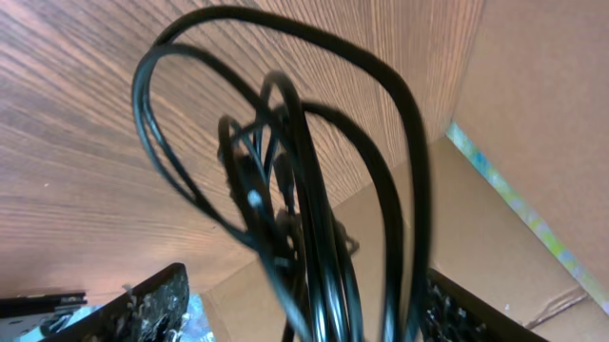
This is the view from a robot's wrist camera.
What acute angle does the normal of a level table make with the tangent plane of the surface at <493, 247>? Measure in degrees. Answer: 0
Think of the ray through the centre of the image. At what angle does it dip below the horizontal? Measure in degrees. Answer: 24
